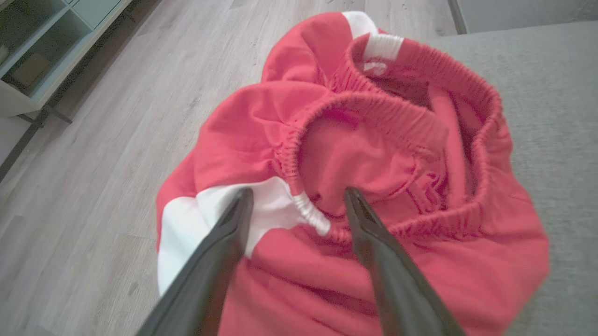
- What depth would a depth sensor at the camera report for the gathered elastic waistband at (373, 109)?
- 3.7 inches.
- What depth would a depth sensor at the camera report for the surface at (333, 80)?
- 4.4 inches.
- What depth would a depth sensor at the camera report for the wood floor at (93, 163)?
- 38.1 inches.
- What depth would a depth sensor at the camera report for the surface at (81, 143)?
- 42.4 inches.
